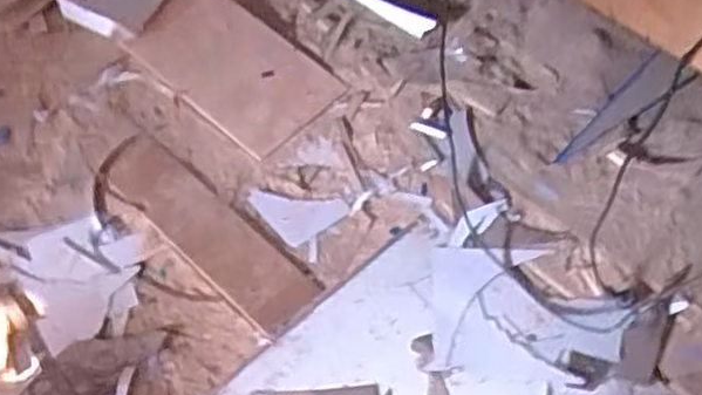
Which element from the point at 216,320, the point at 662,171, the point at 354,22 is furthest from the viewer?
the point at 354,22

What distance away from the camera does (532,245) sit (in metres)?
1.549

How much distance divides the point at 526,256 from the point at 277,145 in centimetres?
52.4

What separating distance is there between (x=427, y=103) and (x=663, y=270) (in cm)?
53.9

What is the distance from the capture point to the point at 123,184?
1603 millimetres

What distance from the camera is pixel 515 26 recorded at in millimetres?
1797

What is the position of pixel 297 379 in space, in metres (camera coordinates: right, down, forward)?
(-0.090, 0.303, 1.398)

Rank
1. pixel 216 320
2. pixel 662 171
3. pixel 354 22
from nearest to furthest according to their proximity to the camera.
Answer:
pixel 216 320, pixel 662 171, pixel 354 22

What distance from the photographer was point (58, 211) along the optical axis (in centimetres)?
160.1

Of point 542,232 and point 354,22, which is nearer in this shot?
point 542,232

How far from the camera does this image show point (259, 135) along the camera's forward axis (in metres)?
1.731

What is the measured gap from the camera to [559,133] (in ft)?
5.475

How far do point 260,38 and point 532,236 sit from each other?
702mm

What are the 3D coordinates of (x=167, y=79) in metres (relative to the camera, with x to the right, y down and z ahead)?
(-0.384, -0.247, 1.744)

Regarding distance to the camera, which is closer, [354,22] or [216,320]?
[216,320]

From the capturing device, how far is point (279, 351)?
4.712 ft

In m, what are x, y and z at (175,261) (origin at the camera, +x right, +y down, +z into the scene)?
(-0.324, 0.119, 1.535)

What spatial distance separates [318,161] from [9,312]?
63.7 centimetres

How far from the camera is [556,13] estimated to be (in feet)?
5.867

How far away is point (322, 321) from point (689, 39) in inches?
29.47

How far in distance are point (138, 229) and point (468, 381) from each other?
660 mm

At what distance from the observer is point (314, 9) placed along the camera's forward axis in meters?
1.899
